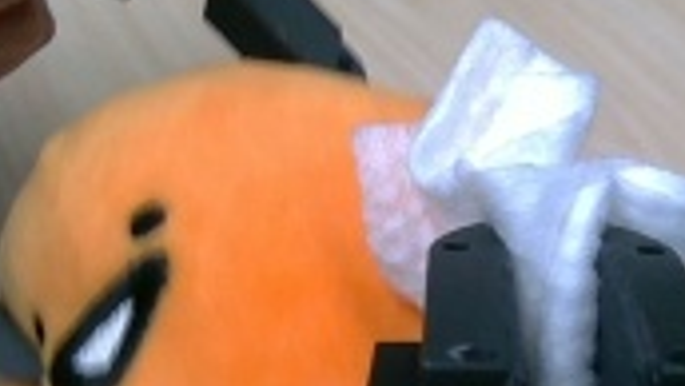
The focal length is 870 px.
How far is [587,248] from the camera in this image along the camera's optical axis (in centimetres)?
9.5

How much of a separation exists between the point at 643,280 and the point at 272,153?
5.5cm

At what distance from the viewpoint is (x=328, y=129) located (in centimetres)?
12.4

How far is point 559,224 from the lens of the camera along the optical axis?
9.7 cm

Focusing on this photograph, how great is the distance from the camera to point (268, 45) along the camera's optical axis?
162mm

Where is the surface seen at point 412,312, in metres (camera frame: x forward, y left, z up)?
(0.109, -0.009, -0.015)

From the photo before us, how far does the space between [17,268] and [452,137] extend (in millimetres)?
62

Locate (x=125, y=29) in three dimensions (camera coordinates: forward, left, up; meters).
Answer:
(0.339, 0.079, 0.061)

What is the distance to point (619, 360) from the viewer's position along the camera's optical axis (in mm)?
80

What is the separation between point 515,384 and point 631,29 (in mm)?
271

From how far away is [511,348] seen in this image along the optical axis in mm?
74

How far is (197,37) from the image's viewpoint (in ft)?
1.09

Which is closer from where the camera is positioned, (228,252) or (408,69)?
(228,252)

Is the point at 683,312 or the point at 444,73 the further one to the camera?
the point at 444,73

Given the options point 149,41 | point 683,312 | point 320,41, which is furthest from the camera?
point 149,41

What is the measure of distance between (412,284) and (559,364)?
0.084 ft

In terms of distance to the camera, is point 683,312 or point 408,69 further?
point 408,69

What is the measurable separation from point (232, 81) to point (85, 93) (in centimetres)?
19.7

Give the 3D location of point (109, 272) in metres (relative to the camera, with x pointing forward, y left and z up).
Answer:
(0.111, 0.028, -0.010)

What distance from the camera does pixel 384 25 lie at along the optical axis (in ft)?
1.07

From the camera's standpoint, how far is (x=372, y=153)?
12.0cm

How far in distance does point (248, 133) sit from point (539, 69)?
0.143 ft

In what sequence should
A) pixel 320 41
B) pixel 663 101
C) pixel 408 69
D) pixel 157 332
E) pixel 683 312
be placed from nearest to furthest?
pixel 683 312 < pixel 157 332 < pixel 320 41 < pixel 663 101 < pixel 408 69
